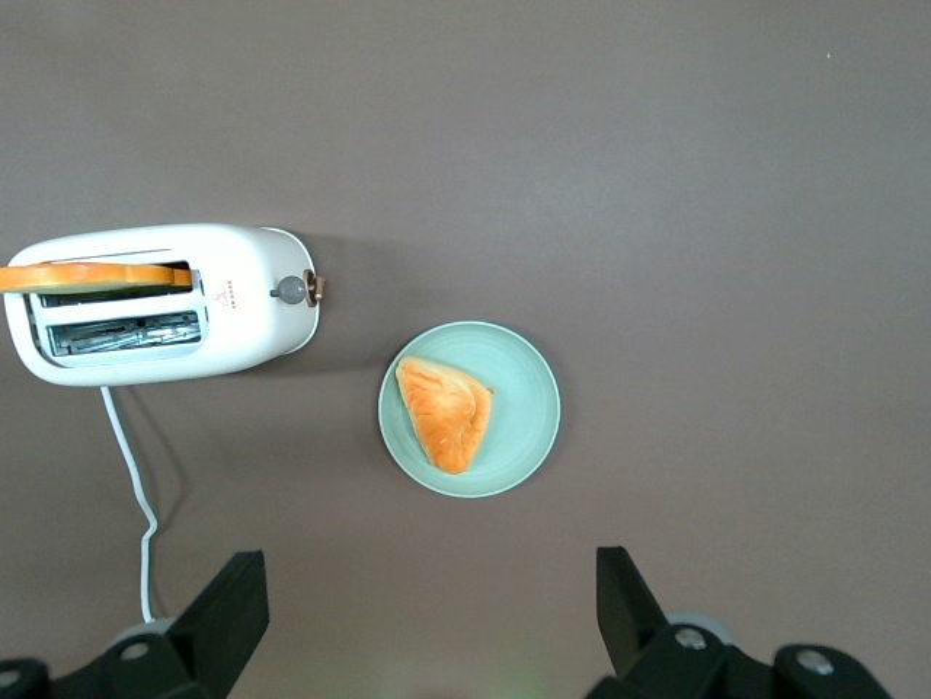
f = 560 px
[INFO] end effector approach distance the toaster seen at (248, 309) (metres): 0.312
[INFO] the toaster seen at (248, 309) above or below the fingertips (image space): above
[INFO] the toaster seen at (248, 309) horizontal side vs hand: left
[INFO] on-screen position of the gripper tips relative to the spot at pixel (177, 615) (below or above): above
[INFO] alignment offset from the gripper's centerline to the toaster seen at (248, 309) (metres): left: 0.176; up: 0.048
